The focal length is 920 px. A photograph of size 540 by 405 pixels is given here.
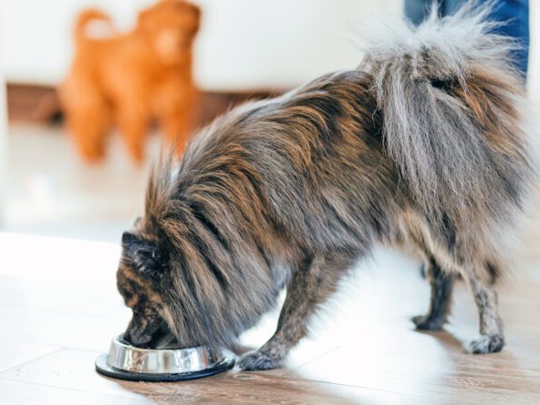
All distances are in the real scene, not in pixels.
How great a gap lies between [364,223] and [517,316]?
0.79m

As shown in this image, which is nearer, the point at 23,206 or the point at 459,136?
the point at 459,136

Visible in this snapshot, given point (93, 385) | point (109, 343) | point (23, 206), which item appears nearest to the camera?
point (93, 385)

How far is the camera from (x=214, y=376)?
2144 mm

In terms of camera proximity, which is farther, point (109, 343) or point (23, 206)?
point (23, 206)

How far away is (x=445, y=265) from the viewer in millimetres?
2423

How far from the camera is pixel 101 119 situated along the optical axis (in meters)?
5.46

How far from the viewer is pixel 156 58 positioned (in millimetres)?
5143

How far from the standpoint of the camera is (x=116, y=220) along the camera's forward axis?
4.48 m

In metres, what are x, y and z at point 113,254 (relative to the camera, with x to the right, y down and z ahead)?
(-0.62, 0.21, 3.68)

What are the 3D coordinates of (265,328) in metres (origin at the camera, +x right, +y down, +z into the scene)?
(-0.01, 0.36, 2.61)

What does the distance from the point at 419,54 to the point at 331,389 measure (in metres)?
0.84

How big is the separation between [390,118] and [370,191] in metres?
0.18

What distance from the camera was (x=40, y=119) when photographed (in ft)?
19.5

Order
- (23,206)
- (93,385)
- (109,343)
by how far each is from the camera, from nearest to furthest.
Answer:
(93,385) → (109,343) → (23,206)

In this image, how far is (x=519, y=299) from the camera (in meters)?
2.97

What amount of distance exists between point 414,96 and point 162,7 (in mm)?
3085

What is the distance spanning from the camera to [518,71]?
245 centimetres

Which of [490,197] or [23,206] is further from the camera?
[23,206]

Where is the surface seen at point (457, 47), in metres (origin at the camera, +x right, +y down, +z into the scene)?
(0.46, -0.38, 2.27)

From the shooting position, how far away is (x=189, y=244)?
7.01 ft

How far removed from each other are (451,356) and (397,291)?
2.63 feet

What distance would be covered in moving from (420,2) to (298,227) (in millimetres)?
1258
